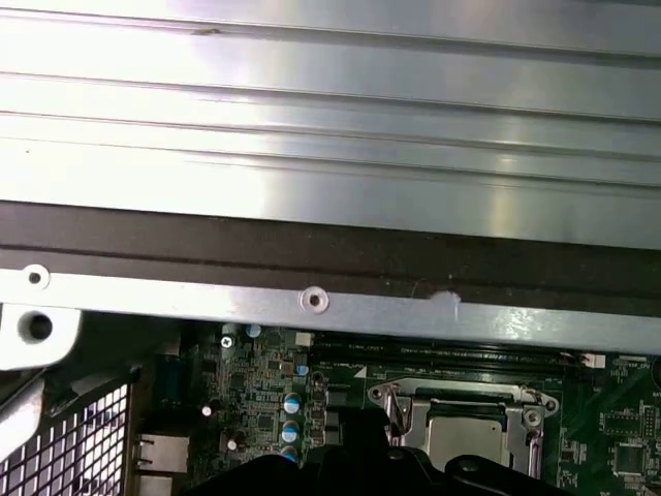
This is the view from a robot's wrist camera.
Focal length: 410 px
- the socket @ [465, 424] depth value: 21.0 cm.
- deeper object, the spot at pixel [20, 317] vs the spot at pixel [363, 205]: The spot at pixel [363, 205].
- the spot at pixel [363, 205] distance from the socket @ [465, 424]: 13.5 cm.
- the spot at pixel [629, 275] depth value: 7.1 cm.
- depth order the spot at pixel [401, 74] vs the spot at pixel [166, 326] - farther: The spot at pixel [401, 74].
- the spot at pixel [315, 366] depth (from camera): 21.9 cm.
